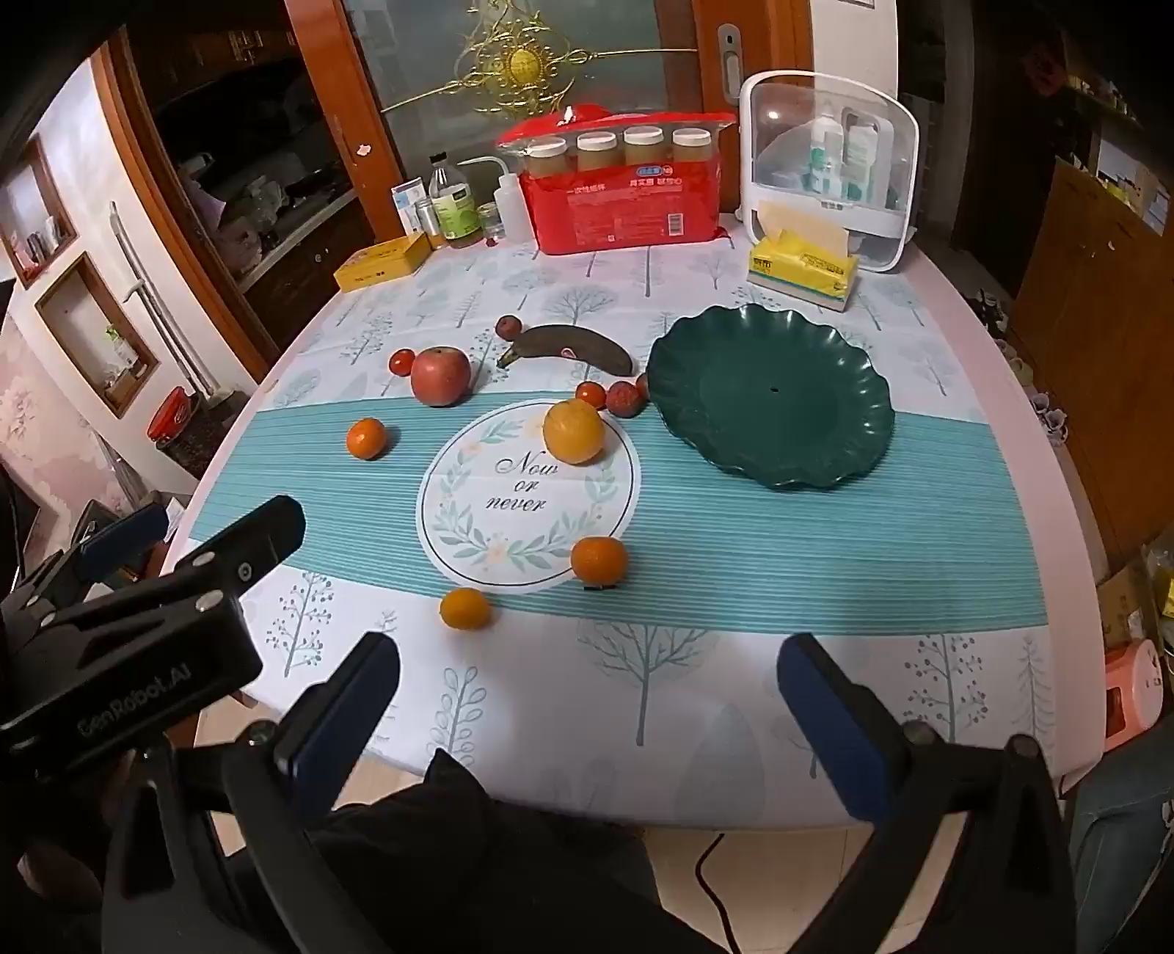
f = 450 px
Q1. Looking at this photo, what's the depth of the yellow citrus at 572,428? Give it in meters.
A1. 0.36 m

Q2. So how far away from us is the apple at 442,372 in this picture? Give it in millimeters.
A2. 425 mm

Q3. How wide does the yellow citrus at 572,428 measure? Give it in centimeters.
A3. 5 cm

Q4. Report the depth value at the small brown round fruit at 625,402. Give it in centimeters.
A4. 40 cm

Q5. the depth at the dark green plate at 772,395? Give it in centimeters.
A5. 39 cm

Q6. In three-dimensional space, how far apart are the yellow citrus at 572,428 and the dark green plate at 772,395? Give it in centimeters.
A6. 19 cm

